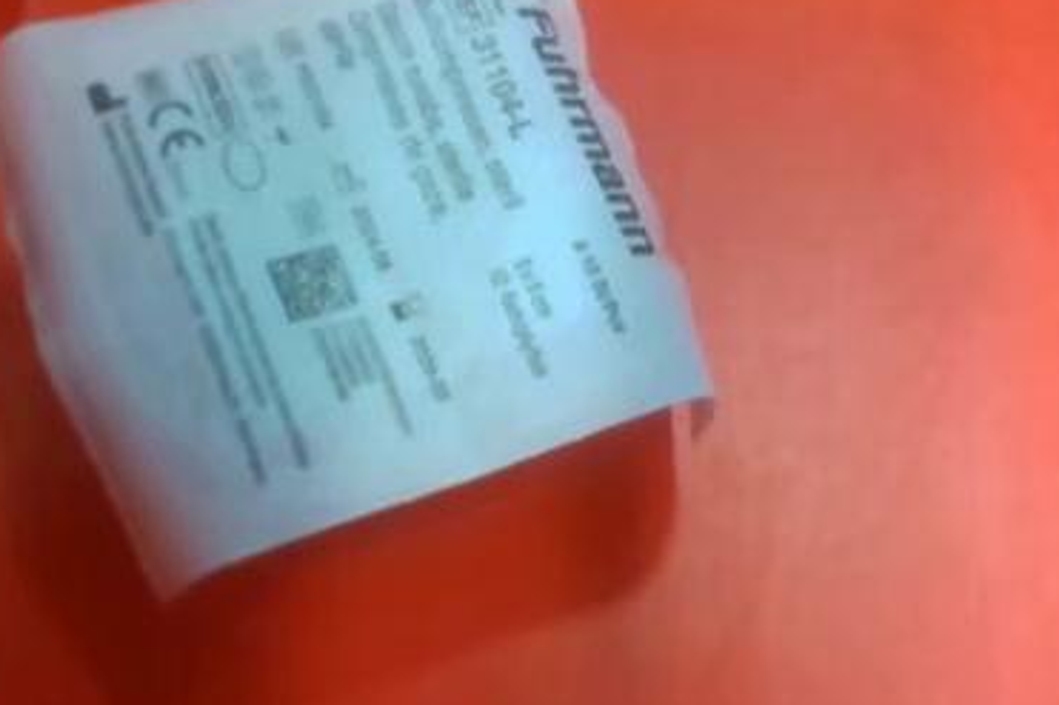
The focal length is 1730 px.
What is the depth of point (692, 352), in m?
0.192
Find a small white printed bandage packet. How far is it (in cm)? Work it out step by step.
Location: (338, 226)
Edges: (35, 331), (626, 137)
Size in the image = sqrt((626 - 35)^2 + (331 - 137)^2) = 622 px
True size ≈ 7.3 cm
Depth = focal length * true size / size in the image = 1730 * 7.3 / 622 = 20.3 cm
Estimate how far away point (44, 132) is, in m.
0.199
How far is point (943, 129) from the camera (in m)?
0.237
